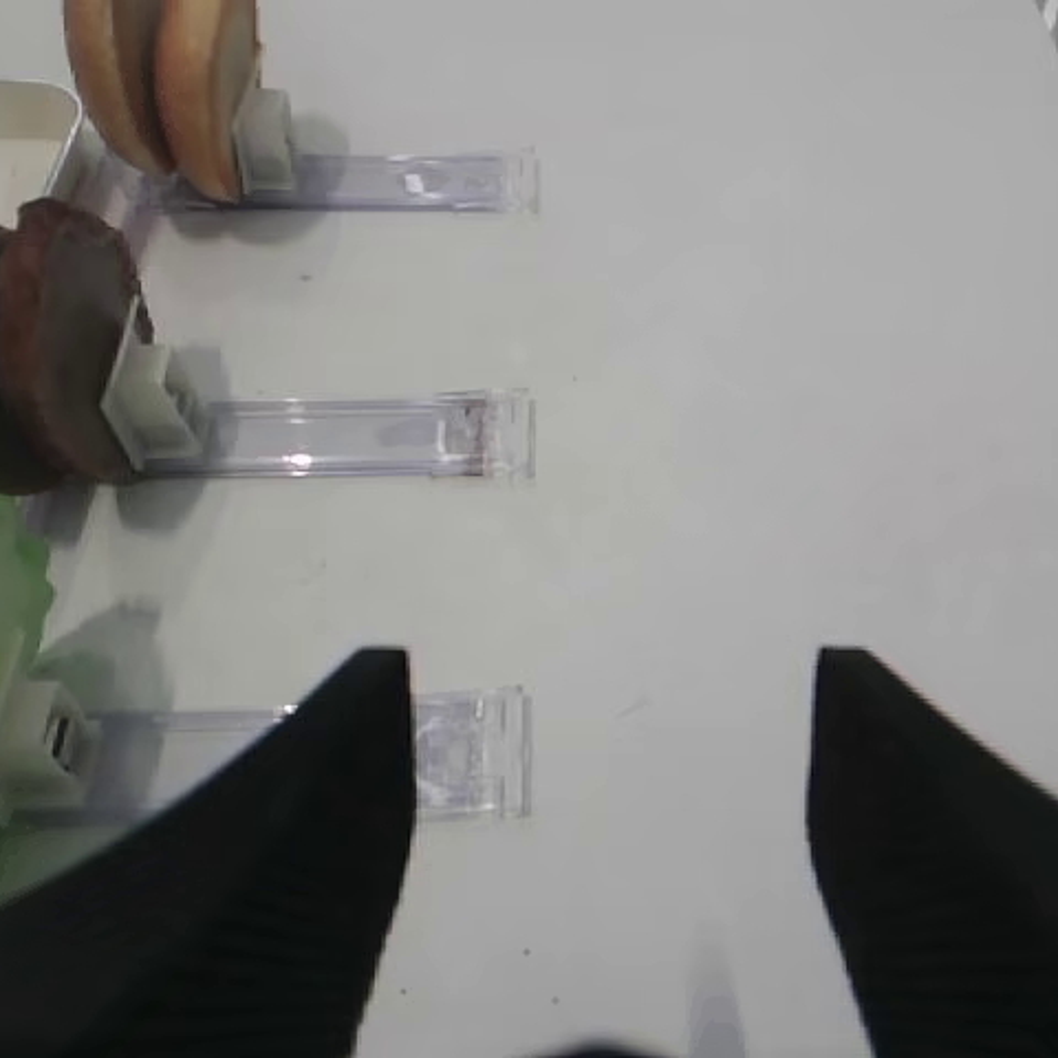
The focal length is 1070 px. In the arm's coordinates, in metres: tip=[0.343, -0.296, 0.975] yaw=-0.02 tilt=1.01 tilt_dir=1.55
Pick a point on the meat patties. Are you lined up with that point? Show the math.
Meat patties: pixel (25, 340)
Where the gripper would land if lowered vertically: (600, 1027)
Offset right in the image: about -0.144 m
Offset up in the image: about 0.137 m
Image right, in the arm's axes = (cos(yaw), sin(yaw)) = (cos(-0.02), sin(-0.02)) = (1.000, -0.020)
Image up, in the arm's axes = (-sin(yaw), cos(yaw)) = (0.020, 1.000)
Move = offset right * image right + offset up * image up = -0.144 * (1.000, -0.020) + 0.137 * (0.020, 1.000) = (-0.141, 0.140) m
Goal = tip + move = (0.343, -0.296) + (-0.141, 0.140) = (0.202, -0.156) m
Length of the move = sqrt((-0.141)^2 + 0.140^2) = 0.199 m
Lined up (within 0.02 m)? 0.199 >= 0.02, so no
